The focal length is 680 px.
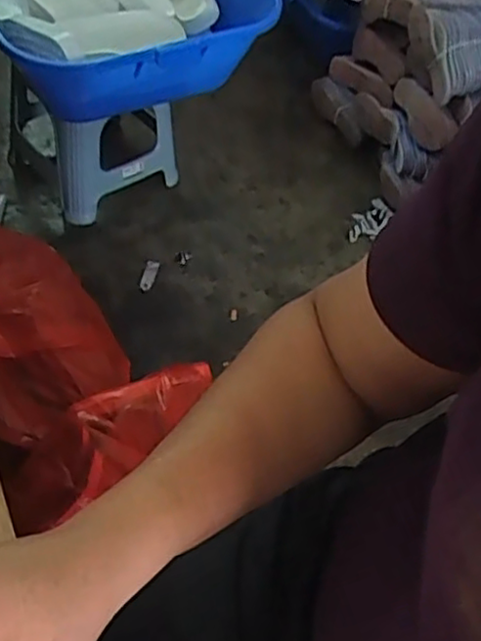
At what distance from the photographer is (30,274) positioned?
1.09 metres

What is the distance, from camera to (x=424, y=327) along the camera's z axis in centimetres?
29.8

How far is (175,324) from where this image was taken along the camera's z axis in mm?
1353

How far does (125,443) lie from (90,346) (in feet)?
0.74

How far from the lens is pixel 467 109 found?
1.54 meters

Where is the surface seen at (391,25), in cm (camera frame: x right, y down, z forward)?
(34.9, -68.5, 172.0)

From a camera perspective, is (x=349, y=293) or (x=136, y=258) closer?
(x=349, y=293)

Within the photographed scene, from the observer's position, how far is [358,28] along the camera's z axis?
1806 millimetres

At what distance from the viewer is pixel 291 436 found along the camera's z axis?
1.221 feet

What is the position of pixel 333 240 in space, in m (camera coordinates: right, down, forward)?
(0.210, -0.177, 1.601)

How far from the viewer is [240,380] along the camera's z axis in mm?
379

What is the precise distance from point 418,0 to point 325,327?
146.5cm

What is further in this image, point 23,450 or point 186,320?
point 186,320

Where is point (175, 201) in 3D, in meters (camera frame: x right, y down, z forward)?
(-0.154, -0.270, 1.599)

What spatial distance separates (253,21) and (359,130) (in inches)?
23.32

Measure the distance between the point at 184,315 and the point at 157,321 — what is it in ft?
0.19

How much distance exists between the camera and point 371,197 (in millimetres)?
1707

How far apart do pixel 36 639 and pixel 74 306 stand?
2.889 feet

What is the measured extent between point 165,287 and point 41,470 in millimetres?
630

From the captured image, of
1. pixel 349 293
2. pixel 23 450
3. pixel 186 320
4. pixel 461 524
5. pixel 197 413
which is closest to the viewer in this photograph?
pixel 461 524

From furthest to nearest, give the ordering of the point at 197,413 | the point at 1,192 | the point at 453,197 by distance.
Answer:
the point at 1,192
the point at 197,413
the point at 453,197

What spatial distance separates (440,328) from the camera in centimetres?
29.0

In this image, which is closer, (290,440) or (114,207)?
(290,440)
